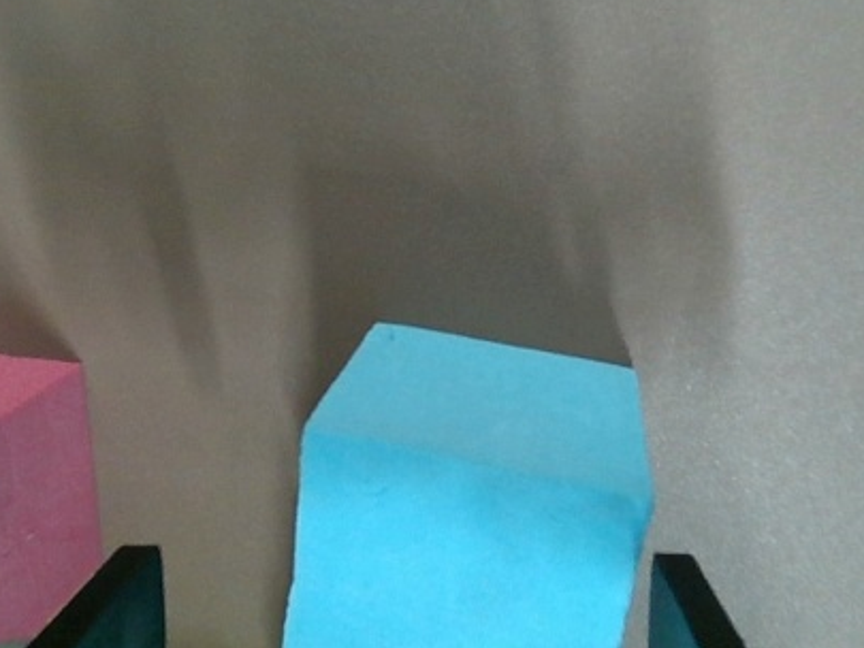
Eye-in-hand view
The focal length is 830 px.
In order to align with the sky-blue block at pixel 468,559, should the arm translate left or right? right
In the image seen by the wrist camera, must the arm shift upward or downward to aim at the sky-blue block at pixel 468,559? up
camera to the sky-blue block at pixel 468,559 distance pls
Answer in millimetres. approx. 138 mm
